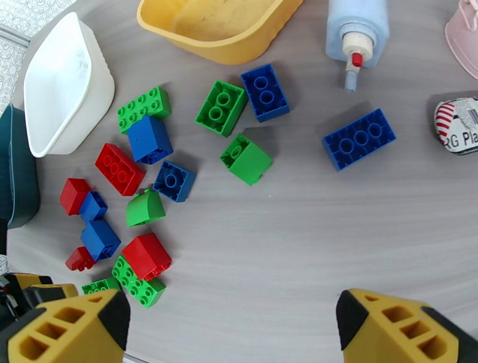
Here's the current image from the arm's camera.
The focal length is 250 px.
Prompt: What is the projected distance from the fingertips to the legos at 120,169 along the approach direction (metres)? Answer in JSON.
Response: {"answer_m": 0.181}

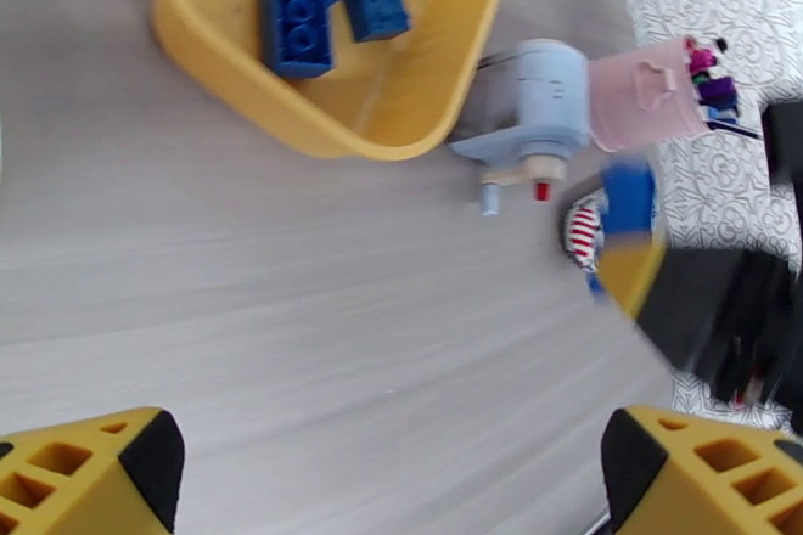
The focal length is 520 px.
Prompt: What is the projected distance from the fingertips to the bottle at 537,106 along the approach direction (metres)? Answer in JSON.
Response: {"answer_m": 0.212}

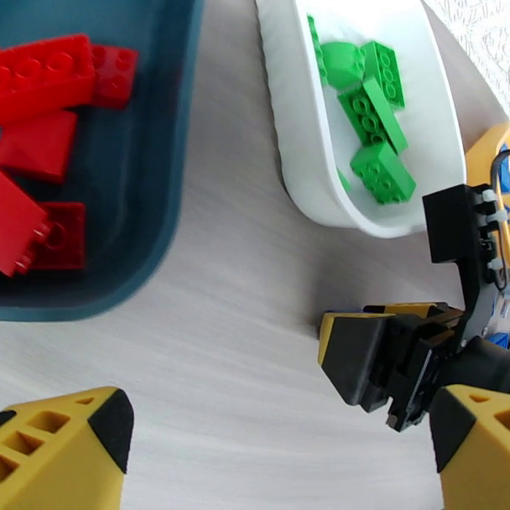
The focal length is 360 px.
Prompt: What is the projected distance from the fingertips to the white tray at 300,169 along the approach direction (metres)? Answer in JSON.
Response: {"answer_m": 0.156}

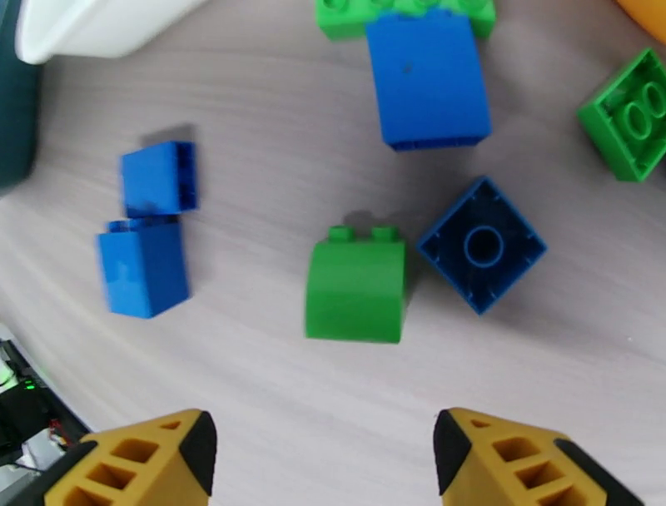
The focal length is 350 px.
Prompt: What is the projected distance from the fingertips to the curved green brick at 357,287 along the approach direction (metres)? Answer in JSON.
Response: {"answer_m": 0.034}

